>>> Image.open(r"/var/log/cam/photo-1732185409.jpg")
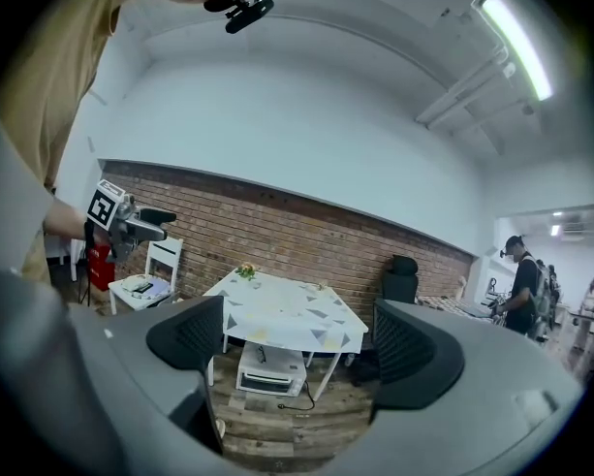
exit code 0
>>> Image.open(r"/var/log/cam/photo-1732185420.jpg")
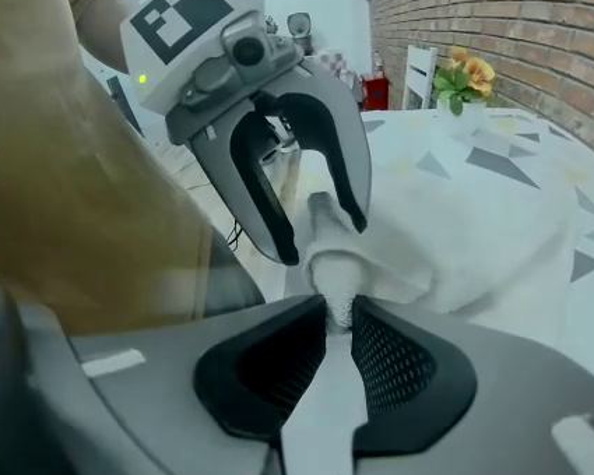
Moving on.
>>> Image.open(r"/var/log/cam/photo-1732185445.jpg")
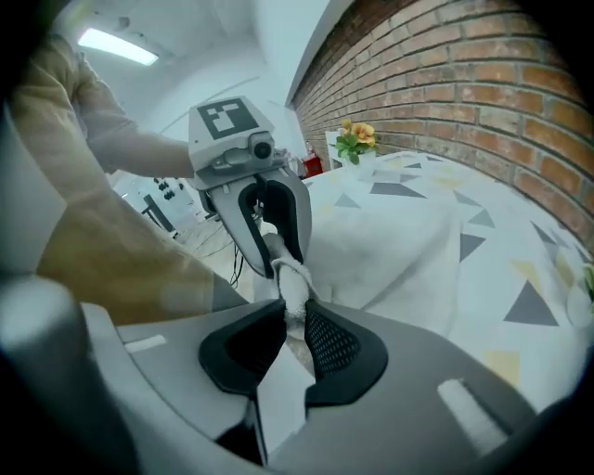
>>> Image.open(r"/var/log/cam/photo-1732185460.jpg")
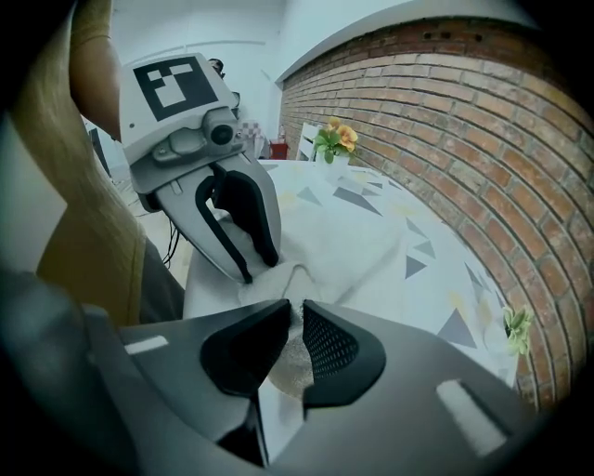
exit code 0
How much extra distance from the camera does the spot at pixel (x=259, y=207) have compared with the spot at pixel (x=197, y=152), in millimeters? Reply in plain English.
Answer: Around 43 millimeters deeper.
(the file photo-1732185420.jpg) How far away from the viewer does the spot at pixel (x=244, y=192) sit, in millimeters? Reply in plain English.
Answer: Its depth is about 115 millimeters.
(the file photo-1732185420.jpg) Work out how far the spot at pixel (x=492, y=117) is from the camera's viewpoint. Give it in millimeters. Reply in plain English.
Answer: About 288 millimeters from the camera.
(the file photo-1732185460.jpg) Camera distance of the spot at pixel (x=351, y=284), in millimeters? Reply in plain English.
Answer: Approximately 147 millimeters.
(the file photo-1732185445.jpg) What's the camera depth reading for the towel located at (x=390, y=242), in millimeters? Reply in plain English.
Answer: Depth: 168 millimeters.
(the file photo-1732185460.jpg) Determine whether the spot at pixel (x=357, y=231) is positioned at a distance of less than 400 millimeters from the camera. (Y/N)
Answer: Y
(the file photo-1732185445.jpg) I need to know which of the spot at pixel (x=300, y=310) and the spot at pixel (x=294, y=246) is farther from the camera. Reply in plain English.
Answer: Farther: the spot at pixel (x=294, y=246)
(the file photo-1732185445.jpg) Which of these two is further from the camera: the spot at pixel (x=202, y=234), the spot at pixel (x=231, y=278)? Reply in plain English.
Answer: Probably the spot at pixel (x=202, y=234).
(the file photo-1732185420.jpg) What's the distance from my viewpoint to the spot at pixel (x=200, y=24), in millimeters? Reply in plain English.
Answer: It's 79 millimeters away.
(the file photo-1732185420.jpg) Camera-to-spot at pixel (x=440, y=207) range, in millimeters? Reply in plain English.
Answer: It's about 196 millimeters away.
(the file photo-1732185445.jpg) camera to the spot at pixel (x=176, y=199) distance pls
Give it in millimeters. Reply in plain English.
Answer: Somewhere near 2468 millimeters.
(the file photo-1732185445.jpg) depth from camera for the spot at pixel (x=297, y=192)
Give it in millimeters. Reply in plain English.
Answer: It's roughly 146 millimeters from the lens.
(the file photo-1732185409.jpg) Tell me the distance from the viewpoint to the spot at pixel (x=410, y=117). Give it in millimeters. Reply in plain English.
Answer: Maybe 1073 millimeters.
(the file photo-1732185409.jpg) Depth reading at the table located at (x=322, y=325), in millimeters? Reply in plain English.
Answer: About 591 millimeters.
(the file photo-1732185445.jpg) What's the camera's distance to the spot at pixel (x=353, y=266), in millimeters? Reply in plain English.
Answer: About 161 millimeters.
